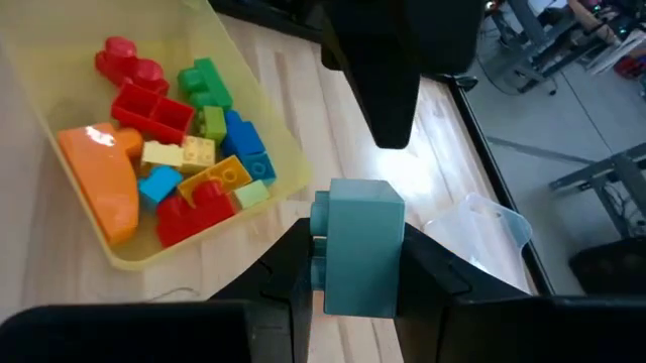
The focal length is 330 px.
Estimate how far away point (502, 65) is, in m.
3.392
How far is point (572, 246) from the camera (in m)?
2.667
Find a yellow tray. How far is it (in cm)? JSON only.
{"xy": [55, 30], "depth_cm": 32.1}
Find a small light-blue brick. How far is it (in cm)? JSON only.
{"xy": [359, 210], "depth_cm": 8.3}
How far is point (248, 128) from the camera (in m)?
0.349
